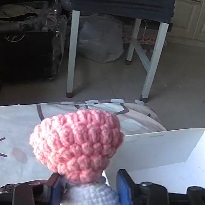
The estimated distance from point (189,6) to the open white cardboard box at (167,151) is 152 cm.
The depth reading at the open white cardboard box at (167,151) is 48 cm.
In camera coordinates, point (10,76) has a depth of 95 cm.
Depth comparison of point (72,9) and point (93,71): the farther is point (93,71).
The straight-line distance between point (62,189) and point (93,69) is 110 cm.
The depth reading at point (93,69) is 119 cm.
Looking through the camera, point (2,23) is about 87 cm away.
